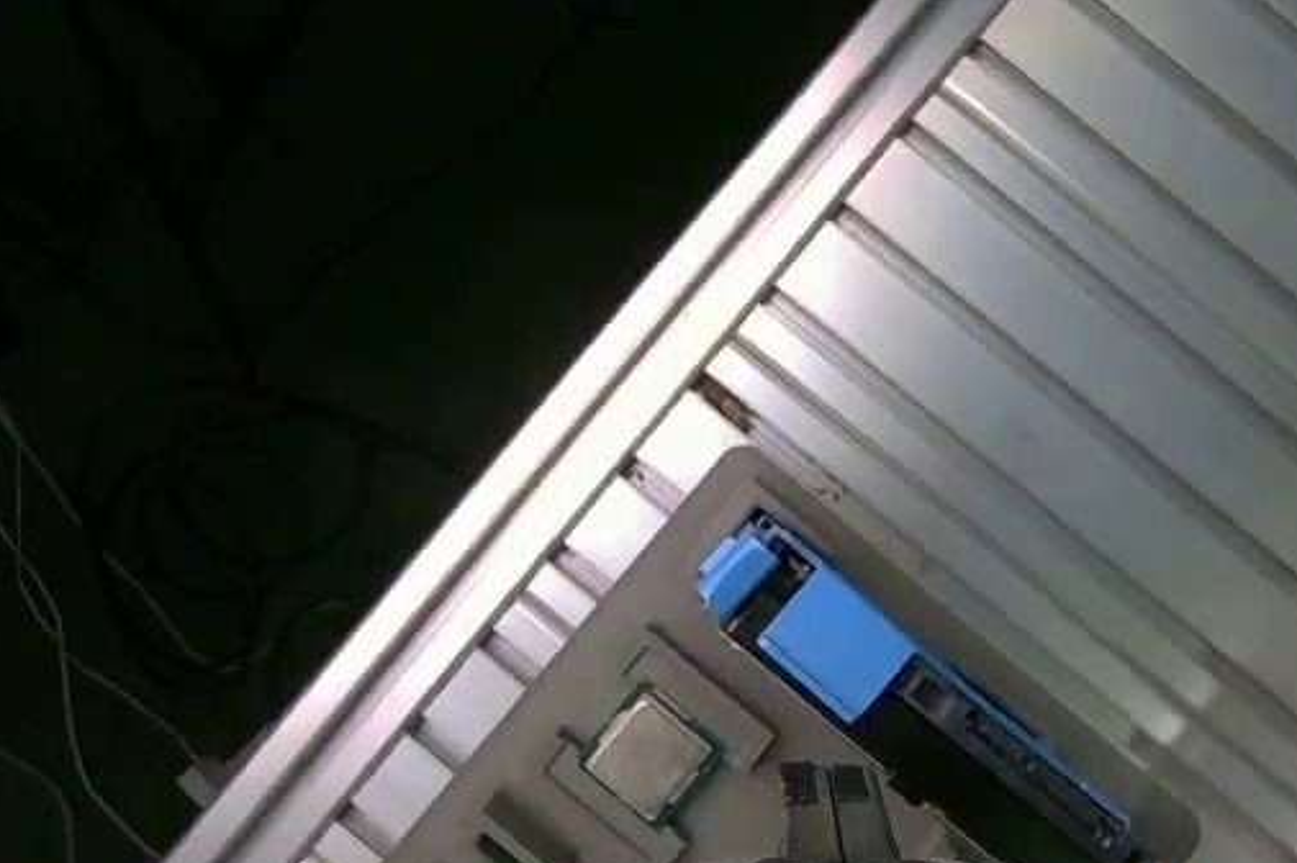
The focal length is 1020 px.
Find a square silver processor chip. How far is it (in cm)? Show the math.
Location: (648, 758)
Edge pixels: (610, 724), (687, 788)
Size in pixels = sqrt((687 - 610)^2 + (788 - 724)^2) = 100 px
Actual size ≈ 3.4 cm
Depth = focal length * actual size / size in pixels = 1020 * 3.4 / 100 = 34.7 cm
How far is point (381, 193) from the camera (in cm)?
118.5
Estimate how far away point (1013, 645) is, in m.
0.366
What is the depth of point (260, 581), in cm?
118.0
